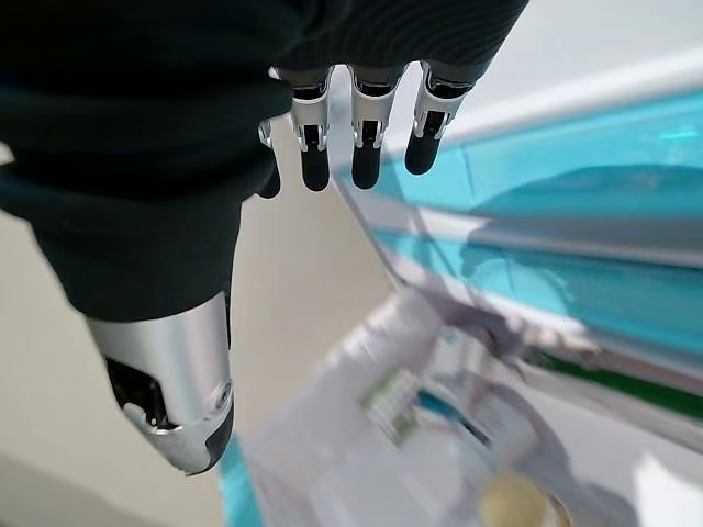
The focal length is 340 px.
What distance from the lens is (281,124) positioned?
587mm

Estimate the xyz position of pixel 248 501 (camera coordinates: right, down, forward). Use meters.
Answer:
(-0.074, 0.177, 0.255)

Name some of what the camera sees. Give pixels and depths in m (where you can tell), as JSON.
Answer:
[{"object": "jar", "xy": [511, 507], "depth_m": 0.217}, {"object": "box", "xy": [390, 402]}]

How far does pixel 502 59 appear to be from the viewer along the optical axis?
0.172 meters

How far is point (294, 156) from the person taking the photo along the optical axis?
605 mm

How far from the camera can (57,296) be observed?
0.491m

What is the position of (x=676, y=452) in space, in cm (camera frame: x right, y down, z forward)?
(24.0, 13.7, 24.5)

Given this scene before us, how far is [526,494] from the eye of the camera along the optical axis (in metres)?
0.217

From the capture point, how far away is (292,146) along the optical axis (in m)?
0.600

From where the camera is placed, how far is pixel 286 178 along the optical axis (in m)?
0.604

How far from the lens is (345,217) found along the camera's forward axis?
665 millimetres
